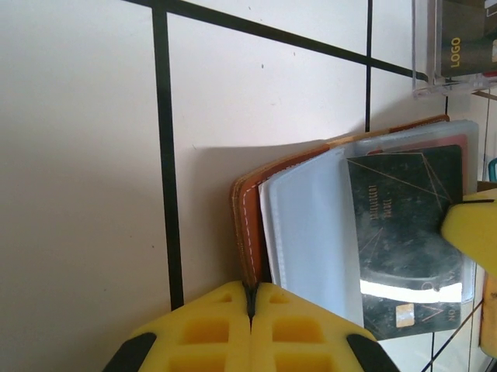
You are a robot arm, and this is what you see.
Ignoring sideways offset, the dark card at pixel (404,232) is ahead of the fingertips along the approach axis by 4cm.
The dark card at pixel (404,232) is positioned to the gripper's right.
